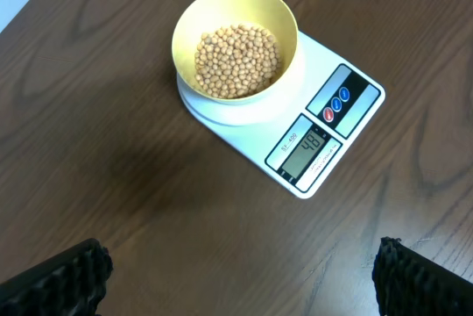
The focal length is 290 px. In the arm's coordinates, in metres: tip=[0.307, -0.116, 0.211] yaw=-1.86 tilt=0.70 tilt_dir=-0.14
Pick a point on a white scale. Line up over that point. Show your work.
White scale: pixel (295, 130)
Spot straight below the gripper: (267, 237)
Offset right in the image ≈ 0.032 m
Offset up in the image ≈ 0.111 m
Image right, in the arm's axes = (cos(yaw), sin(yaw)) = (cos(-1.86), sin(-1.86)) = (-0.285, -0.958)
Image up, in the arm's axes = (-sin(yaw), cos(yaw)) = (0.958, -0.285)
Move = offset right * image right + offset up * image up = 0.032 * (-0.285, -0.958) + 0.111 * (0.958, -0.285) = (0.097, -0.062) m
Goal = tip + move = (0.307, -0.116) + (0.097, -0.062) = (0.404, -0.178) m
Distance to move = sqrt(0.097^2 + (-0.062)^2) = 0.115 m
Lined up to begin with (within 0.02 m)? 0.115 >= 0.02, so no
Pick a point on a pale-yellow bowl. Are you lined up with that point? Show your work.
Pale-yellow bowl: pixel (209, 14)
Spot straight below the gripper: (267, 237)
Offset right in the image ≈ -0.053 m
Offset up in the image ≈ 0.221 m
Image right, in the arm's axes = (cos(yaw), sin(yaw)) = (cos(-1.86), sin(-1.86)) = (-0.285, -0.958)
Image up, in the arm's axes = (-sin(yaw), cos(yaw)) = (0.958, -0.285)
Move = offset right * image right + offset up * image up = -0.053 * (-0.285, -0.958) + 0.221 * (0.958, -0.285) = (0.227, -0.012) m
Goal = tip + move = (0.307, -0.116) + (0.227, -0.012) = (0.534, -0.128) m
Distance to move = sqrt(0.227^2 + (-0.012)^2) = 0.227 m
Lined up (within 0.02 m)? 0.227 >= 0.02, so no
